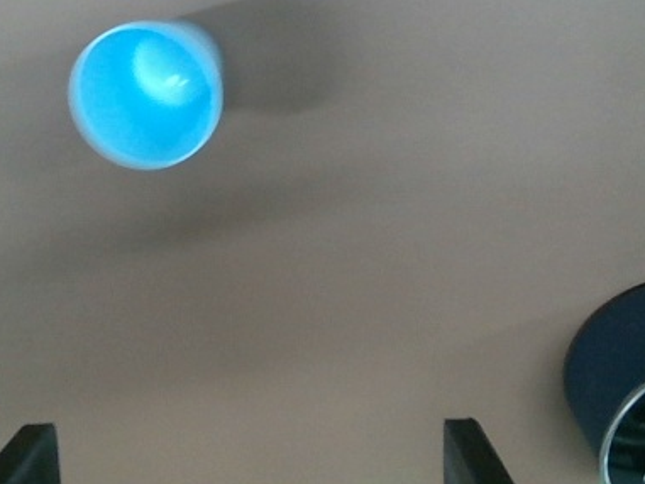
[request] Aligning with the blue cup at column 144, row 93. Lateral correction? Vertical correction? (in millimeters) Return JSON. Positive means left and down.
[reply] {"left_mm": 83, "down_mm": -91}
